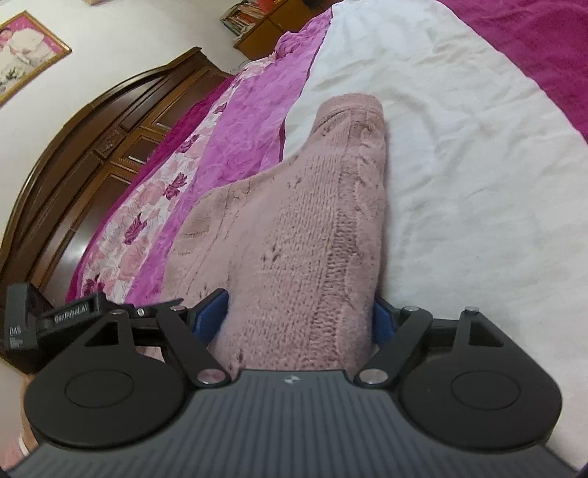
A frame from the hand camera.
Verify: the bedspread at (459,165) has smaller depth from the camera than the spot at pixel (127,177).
yep
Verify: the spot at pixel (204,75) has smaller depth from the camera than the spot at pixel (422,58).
nope
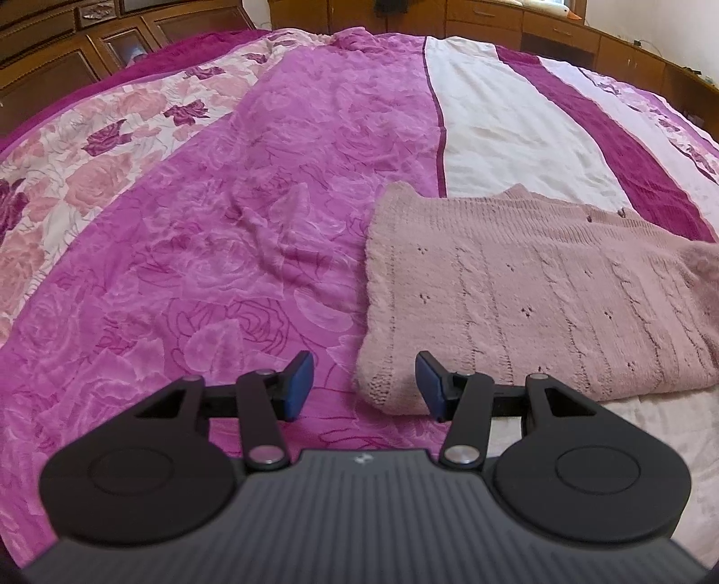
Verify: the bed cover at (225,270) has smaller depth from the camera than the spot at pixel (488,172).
yep
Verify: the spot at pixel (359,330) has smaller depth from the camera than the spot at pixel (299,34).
yep
